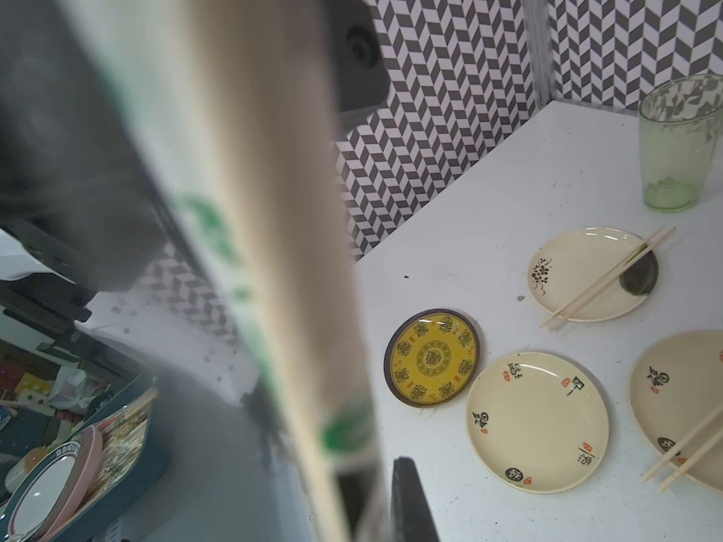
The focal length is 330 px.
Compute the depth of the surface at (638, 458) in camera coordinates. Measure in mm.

The camera is 316 mm from the surface at (638, 458).

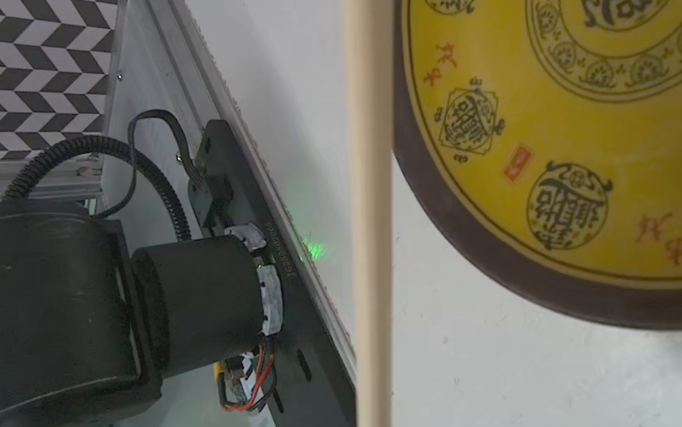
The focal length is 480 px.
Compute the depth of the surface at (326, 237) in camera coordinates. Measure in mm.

The camera is 223 mm from the surface at (326, 237).

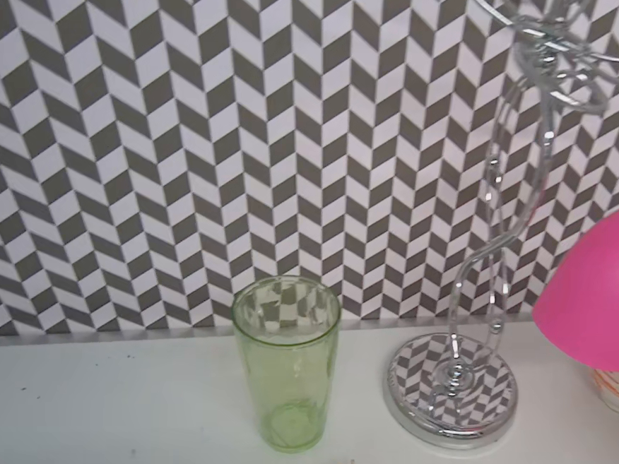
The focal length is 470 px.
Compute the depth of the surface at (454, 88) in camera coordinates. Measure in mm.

The camera is 467 mm from the surface at (454, 88).

